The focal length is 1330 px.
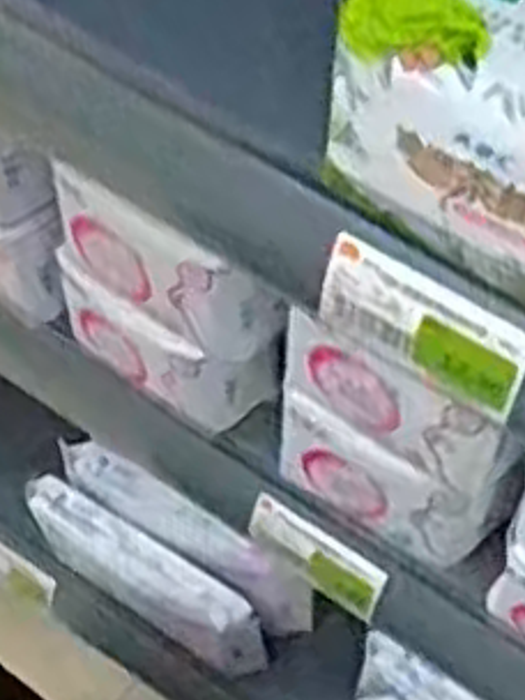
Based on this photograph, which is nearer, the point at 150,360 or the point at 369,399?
the point at 369,399

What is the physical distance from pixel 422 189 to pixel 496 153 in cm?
3.9

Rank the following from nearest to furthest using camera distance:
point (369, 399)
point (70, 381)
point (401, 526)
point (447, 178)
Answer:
point (447, 178) → point (369, 399) → point (401, 526) → point (70, 381)

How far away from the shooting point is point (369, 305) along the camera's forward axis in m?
0.475

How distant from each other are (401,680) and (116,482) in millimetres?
228

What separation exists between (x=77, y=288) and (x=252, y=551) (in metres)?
0.260

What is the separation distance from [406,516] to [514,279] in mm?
218

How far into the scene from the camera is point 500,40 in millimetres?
398

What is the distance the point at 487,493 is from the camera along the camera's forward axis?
595 millimetres

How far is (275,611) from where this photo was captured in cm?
87.1

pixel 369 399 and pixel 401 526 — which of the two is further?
pixel 401 526

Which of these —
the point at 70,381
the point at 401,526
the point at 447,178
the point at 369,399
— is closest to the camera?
the point at 447,178

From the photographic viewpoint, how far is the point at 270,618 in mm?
872

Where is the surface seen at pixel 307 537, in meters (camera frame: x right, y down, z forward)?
(0.023, 0.097, 0.682)

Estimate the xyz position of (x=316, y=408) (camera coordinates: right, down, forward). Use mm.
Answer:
(25, 27, 613)

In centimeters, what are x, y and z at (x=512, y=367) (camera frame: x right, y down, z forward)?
(8.4, 0.6, 45.6)

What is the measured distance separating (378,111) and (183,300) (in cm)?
19.7

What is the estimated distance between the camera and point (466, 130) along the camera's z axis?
40.4cm

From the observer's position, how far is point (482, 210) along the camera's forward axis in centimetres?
42.6

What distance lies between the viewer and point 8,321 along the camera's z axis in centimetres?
78.6

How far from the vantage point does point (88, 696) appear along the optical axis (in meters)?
1.090

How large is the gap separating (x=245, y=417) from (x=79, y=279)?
0.389 feet

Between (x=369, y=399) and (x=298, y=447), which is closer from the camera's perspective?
(x=369, y=399)
